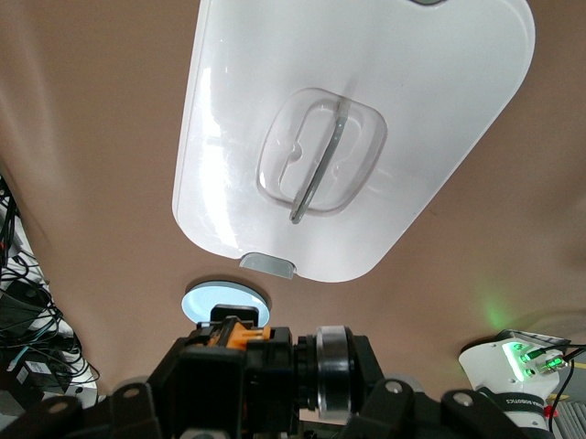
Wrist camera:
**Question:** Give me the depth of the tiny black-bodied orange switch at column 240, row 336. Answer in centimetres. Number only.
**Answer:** 14.0

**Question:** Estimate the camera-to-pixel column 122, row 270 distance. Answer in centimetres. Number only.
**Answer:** 69.6

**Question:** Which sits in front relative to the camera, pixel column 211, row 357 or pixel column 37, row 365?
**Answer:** pixel column 211, row 357

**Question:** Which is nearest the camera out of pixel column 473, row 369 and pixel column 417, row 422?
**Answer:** pixel column 417, row 422

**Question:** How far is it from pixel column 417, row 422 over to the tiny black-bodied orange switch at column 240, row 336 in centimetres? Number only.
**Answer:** 7.1

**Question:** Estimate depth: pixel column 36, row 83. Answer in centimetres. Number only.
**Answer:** 43.9

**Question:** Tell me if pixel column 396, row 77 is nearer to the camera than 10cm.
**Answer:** nope

